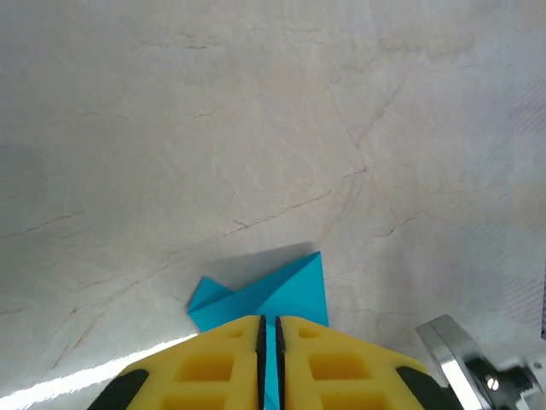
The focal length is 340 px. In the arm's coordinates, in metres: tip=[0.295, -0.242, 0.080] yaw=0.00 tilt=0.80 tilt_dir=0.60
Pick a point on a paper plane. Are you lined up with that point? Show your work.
Paper plane: at (289, 289)
Where the gripper would land if lowered straight down: (176, 287)
Gap right in the picture ≈ 0.054 m
Gap up in the picture ≈ -0.008 m
Picture right, in the arm's axes = (cos(yaw), sin(yaw)) = (cos(0.00), sin(0.00)) = (1.000, 0.000)
Picture up, in the arm's axes = (-sin(yaw), cos(yaw)) = (0.000, 1.000)
Move = gap right × picture right + gap up × picture up = 0.054 × (1.000, 0.000) + (-0.008) × (0.000, 1.000) = (0.054, -0.008) m
New position = tip + move = (0.295, -0.242) + (0.054, -0.008) = (0.349, -0.250) m
Length of the move = √(0.054² + (-0.008)²) = 0.055 m
Lined up (within 0.02 m)? 0.055 ≥ 0.02, so no
